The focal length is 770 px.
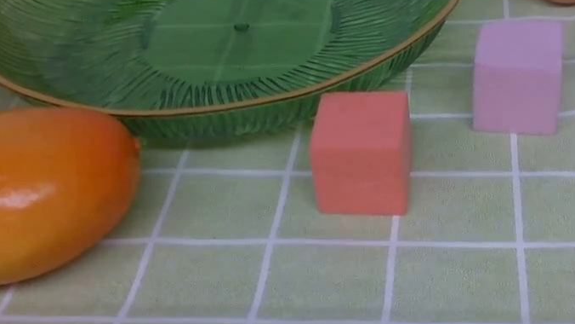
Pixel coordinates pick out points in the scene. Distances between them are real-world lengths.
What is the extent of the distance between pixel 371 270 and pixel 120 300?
0.307ft

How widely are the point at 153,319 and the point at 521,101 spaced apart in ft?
0.557

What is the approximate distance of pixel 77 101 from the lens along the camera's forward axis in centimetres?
38.5

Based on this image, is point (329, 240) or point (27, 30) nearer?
point (329, 240)

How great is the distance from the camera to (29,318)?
0.293 meters

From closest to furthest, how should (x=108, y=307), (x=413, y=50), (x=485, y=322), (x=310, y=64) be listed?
1. (x=485, y=322)
2. (x=108, y=307)
3. (x=413, y=50)
4. (x=310, y=64)

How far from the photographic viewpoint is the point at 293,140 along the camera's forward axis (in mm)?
346

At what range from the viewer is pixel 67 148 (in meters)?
0.281

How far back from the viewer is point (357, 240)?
0.967 feet

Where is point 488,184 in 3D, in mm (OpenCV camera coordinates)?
(81, 9, 305)

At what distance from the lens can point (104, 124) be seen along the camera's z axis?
0.295 meters

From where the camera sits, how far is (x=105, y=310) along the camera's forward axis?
0.952ft

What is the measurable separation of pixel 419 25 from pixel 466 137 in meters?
0.071

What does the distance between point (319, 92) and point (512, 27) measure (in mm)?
88

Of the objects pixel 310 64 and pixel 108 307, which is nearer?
pixel 108 307

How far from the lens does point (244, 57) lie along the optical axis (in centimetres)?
40.2

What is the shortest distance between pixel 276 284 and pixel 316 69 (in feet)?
0.438

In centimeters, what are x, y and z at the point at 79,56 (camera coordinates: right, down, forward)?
(-10.6, -5.4, 41.7)

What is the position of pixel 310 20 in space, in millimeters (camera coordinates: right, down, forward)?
(12, -75, 418)

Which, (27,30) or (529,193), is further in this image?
(27,30)

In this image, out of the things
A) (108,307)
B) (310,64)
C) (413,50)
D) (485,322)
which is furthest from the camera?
(310,64)

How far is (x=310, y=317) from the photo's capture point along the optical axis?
0.271 meters

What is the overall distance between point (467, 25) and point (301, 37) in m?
0.086
